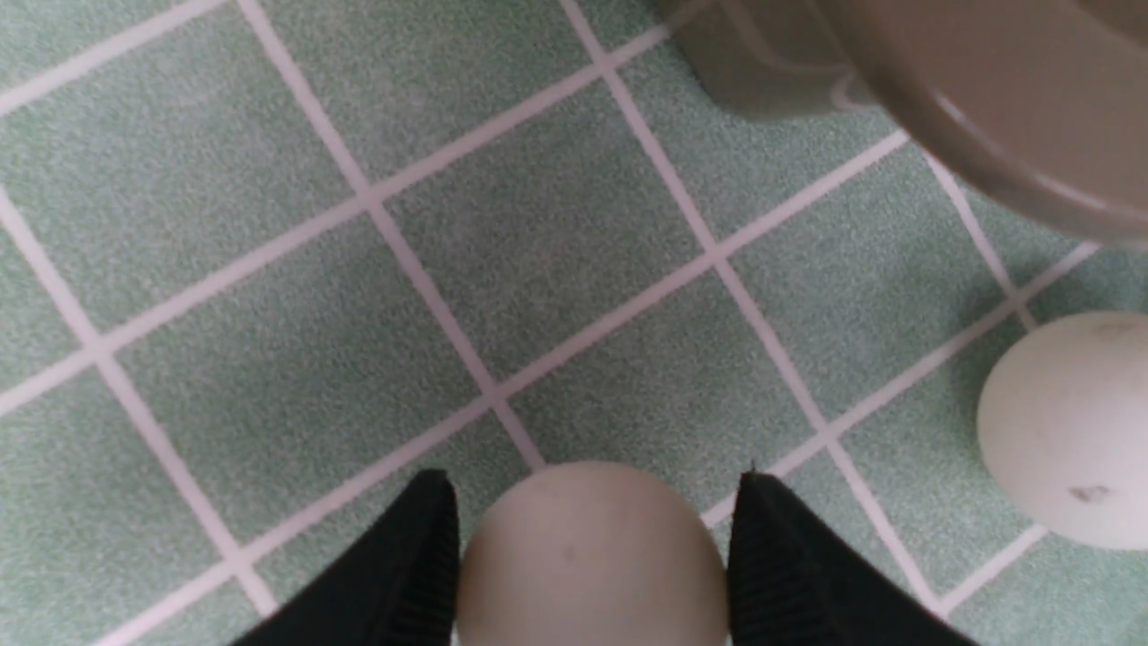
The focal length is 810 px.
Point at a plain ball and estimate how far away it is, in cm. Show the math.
Pixel: (592, 562)
Endpoints: (465, 554), (718, 554)
Size in pixels = 718 − 465 = 253 px
True size ≈ 3.5 cm
Distance = focal length × true size / size in pixels = 810 × 3.5 / 253 = 11.2 cm
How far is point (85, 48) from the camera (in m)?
0.131
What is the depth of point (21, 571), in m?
0.125
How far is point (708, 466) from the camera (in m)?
0.147
